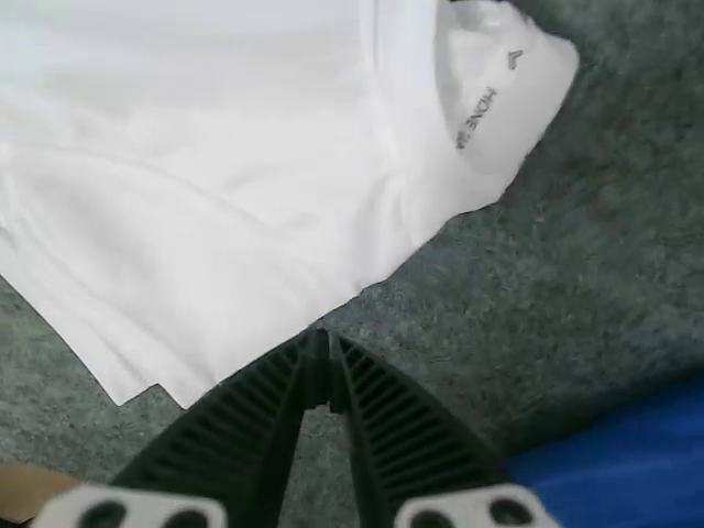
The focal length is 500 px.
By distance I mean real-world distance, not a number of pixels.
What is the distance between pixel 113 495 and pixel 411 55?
0.157 meters

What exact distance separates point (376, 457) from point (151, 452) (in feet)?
0.127

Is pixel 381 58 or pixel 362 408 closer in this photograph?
pixel 362 408

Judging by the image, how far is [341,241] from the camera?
203 mm

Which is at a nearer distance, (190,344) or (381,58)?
(381,58)

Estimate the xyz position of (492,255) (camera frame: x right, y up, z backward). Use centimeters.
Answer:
(6.0, 0.2, -20.6)

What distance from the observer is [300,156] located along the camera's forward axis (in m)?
0.190

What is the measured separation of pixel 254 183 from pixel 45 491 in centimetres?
20.2

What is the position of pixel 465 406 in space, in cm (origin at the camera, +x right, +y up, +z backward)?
(5.6, -7.0, -23.7)

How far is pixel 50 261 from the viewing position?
209 millimetres

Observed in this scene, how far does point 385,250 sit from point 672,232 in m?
0.115

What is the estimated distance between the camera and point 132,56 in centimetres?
17.8

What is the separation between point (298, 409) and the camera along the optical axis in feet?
0.371

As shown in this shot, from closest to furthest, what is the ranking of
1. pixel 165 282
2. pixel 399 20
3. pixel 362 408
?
pixel 362 408 → pixel 399 20 → pixel 165 282

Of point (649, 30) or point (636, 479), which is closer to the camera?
point (649, 30)

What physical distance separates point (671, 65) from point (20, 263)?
26.2 cm

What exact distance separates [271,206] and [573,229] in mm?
121

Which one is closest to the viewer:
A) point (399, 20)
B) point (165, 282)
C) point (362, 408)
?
point (362, 408)

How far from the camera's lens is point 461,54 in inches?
6.84

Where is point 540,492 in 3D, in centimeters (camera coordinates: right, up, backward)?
(8.6, -10.3, -22.3)

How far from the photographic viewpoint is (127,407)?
23.9 centimetres

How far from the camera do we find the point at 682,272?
20.8 cm

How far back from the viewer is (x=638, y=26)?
17.1 cm
